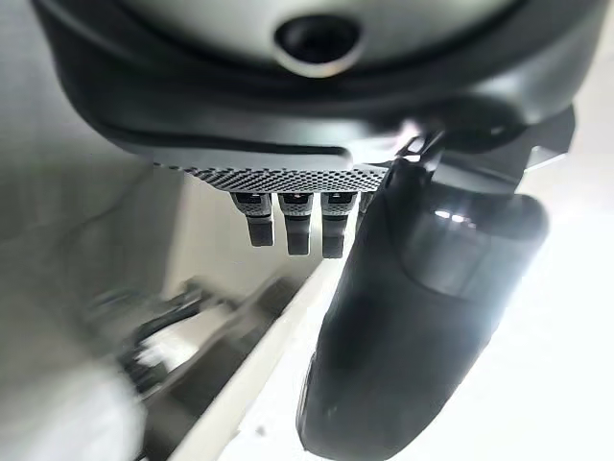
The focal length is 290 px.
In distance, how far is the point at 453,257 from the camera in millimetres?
55

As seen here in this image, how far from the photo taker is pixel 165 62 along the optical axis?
1.91 inches

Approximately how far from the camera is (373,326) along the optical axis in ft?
0.22

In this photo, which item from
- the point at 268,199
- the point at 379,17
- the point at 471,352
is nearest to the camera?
the point at 379,17

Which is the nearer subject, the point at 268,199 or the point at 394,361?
the point at 394,361

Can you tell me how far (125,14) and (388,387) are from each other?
0.09 metres

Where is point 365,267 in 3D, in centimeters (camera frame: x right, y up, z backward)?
(1.0, -0.6, -6.5)

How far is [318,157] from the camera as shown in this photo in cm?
6.3

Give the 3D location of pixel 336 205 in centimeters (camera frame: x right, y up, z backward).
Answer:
(0.9, 2.1, -16.9)

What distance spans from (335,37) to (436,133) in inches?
0.92

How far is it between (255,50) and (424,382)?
0.07 metres

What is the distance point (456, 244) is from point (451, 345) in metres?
0.02

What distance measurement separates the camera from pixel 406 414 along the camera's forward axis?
72mm

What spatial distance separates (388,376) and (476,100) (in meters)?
0.06

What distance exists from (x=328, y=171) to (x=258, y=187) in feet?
0.14

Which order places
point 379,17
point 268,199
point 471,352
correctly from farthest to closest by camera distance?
point 268,199 → point 471,352 → point 379,17

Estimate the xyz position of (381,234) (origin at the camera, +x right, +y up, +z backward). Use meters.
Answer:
(0.013, 0.001, -0.061)

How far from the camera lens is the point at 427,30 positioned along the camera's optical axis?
4.3cm

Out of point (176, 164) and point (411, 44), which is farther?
point (176, 164)

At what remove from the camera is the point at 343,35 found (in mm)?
45

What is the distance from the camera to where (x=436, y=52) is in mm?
45

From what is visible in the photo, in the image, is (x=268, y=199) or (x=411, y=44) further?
(x=268, y=199)

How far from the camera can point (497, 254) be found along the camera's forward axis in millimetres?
53
